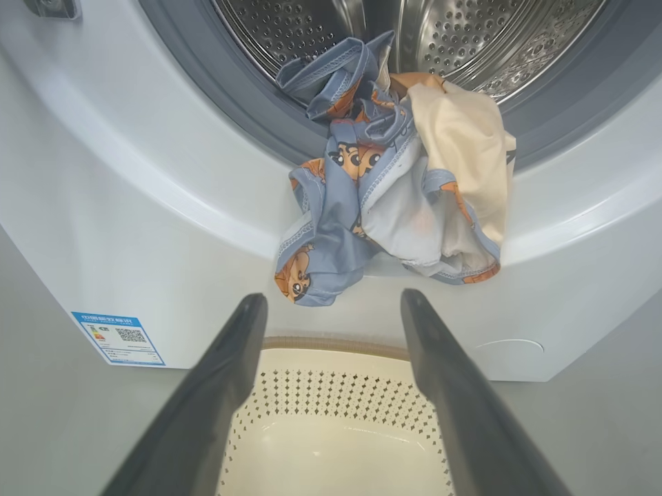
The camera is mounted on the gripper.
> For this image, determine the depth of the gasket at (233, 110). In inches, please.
7.8
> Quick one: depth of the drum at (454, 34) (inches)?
16.1
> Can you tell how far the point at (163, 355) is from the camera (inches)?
15.0
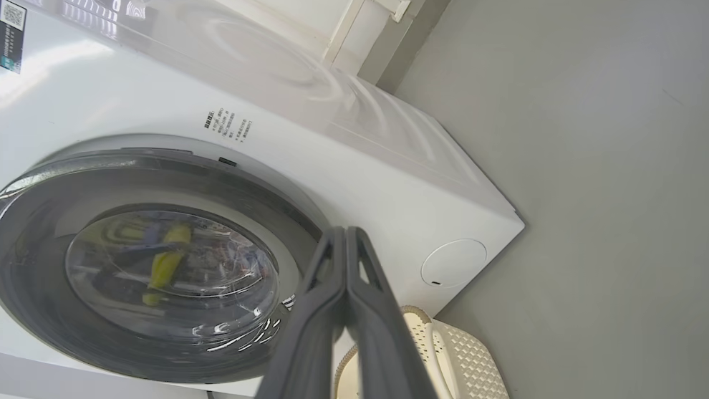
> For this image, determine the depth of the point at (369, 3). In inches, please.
40.5
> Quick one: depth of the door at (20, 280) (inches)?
14.9
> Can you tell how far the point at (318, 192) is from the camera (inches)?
16.4
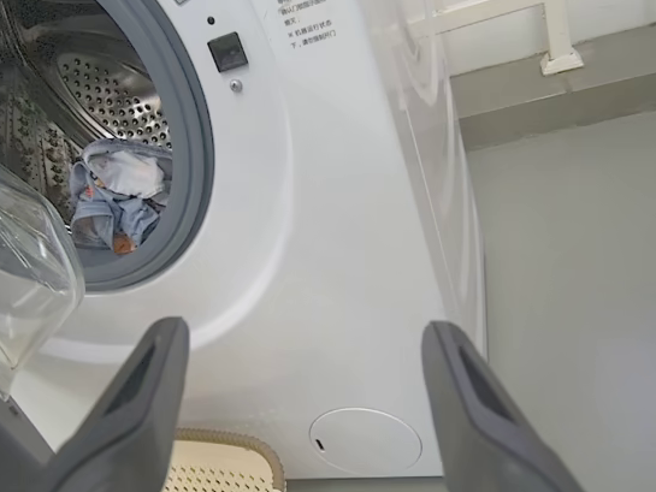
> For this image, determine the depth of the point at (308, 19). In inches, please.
12.9
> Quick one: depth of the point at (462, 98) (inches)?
42.6
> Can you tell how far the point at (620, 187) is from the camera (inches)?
33.5
